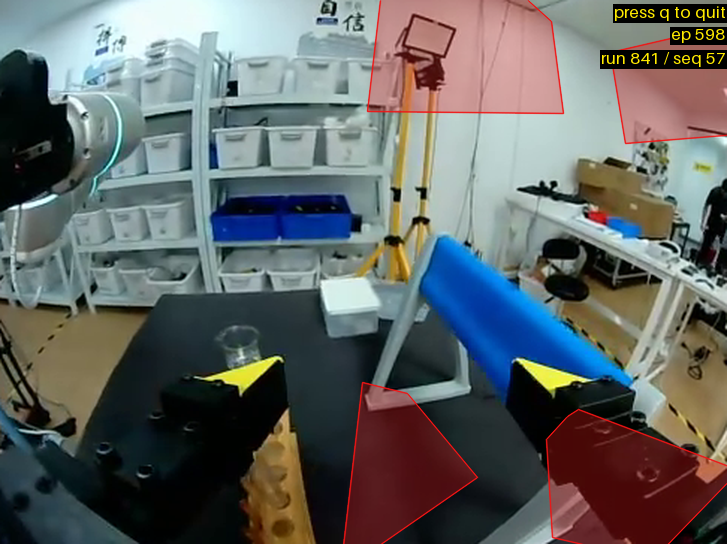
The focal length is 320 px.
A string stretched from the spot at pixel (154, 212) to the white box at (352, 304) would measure 171.4 cm.
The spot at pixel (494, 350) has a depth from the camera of 21.8 cm.
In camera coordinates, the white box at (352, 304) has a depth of 60.2 cm.
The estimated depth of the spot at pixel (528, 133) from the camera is 239.2 cm.
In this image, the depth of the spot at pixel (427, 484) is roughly 31.6 cm.
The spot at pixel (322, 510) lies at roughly 28.5 cm from the camera.
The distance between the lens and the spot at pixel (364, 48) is 189.9 cm.
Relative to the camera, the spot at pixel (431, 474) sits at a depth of 33.1 cm.
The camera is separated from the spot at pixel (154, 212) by 164.3 cm.
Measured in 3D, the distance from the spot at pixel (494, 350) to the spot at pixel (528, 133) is 289.9 cm.
